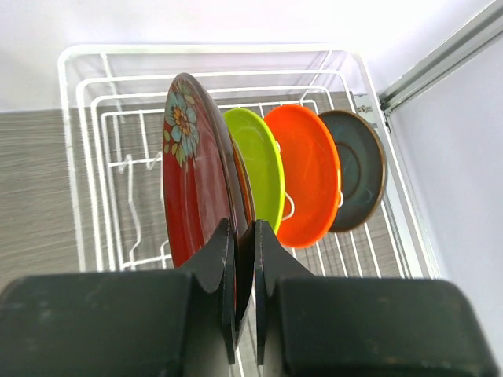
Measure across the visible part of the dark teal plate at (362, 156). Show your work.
True span ≈ 12.0 cm
Edges: (350, 112), (361, 224)
Apparent span = √((361 - 350)² + (224 - 112)²) = 113 px
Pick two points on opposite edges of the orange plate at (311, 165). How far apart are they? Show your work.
True span ≈ 13.4 cm
Edges: (298, 105), (313, 242)
Apparent span = √((313 - 298)² + (242 - 105)²) = 138 px
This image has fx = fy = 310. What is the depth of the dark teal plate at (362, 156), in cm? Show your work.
Depth = focal length · true span / apparent span = 310 · 12.0 / 113 = 32.9 cm
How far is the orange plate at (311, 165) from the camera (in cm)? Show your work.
Depth = focal length · true span / apparent span = 310 · 13.4 / 138 = 30.1 cm
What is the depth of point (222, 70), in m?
0.350
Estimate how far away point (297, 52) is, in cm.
35.0
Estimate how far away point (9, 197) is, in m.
0.321
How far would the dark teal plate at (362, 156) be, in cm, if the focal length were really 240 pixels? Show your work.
Depth = focal length · true span / apparent span = 240 · 12.0 / 113 = 25.5 cm
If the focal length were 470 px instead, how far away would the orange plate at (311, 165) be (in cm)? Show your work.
Depth = focal length · true span / apparent span = 470 · 13.4 / 138 = 45.6 cm
